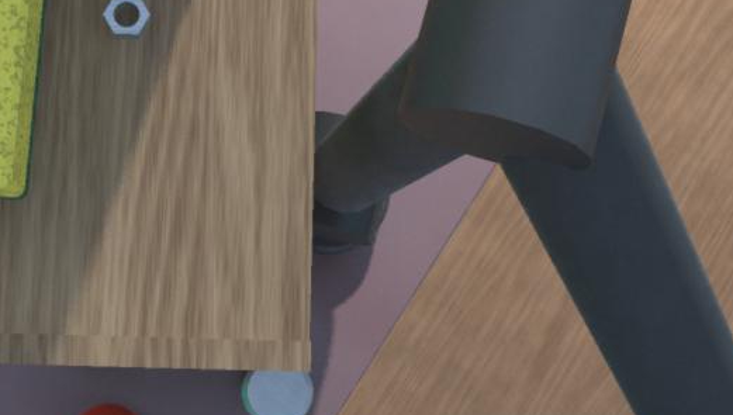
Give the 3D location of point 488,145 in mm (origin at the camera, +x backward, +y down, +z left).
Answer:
(-484, -25, -50)

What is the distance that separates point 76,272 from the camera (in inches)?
14.41

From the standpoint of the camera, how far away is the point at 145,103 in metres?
0.375

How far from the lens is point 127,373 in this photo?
993mm

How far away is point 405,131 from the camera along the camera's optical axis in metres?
0.582

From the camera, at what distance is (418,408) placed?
178.0cm

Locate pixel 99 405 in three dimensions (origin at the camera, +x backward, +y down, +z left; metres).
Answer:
(-0.954, 0.162, 0.218)

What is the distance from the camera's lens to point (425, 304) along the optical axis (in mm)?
1800

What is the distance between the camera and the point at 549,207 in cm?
50.4

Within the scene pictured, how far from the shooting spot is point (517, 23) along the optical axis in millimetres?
440

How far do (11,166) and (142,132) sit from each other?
5.0cm

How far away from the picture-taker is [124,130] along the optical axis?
0.373m

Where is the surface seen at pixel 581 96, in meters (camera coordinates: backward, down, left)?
(-0.446, -0.042, -0.080)
